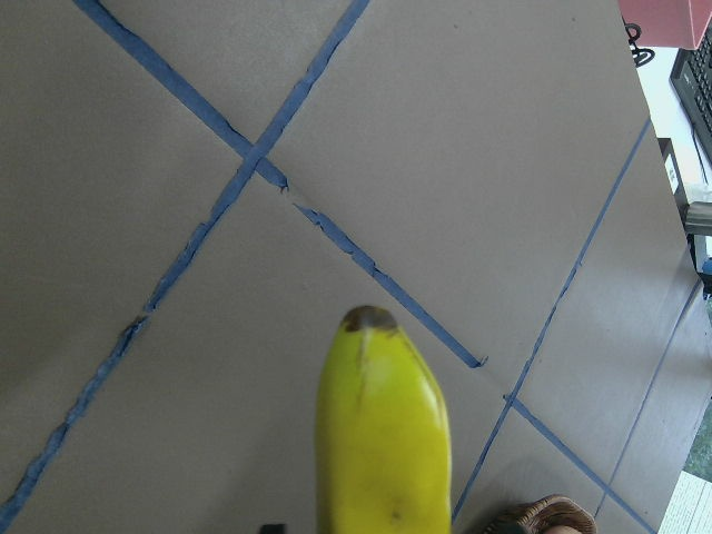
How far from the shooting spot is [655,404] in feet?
2.914

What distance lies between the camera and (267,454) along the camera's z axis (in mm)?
348

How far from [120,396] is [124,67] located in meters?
0.167

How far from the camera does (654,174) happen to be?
69.3cm

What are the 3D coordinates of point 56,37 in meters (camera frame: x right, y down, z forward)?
(-0.132, -0.102, 0.225)

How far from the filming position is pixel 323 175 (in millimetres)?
334

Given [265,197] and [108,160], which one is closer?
[108,160]

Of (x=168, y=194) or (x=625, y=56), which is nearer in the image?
(x=168, y=194)

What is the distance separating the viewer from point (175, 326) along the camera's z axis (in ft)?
0.943

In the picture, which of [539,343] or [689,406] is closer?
[539,343]

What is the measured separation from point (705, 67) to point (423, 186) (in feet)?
2.967

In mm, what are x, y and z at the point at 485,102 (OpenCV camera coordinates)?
(107, -138, 429)

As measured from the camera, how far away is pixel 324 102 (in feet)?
1.063

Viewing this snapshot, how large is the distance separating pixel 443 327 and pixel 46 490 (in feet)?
1.002

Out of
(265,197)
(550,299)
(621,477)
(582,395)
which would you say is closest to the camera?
(265,197)

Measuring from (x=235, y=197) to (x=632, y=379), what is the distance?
2.374 ft

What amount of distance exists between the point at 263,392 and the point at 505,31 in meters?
0.344

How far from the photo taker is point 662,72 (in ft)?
2.869

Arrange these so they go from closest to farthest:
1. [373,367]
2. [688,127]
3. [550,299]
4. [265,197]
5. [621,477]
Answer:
[373,367] → [265,197] → [550,299] → [621,477] → [688,127]

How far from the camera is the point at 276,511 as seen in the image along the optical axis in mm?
363

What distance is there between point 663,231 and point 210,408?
0.711 metres

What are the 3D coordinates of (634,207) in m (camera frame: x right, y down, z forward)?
(0.360, -0.081, 0.669)

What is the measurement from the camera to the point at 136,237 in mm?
264
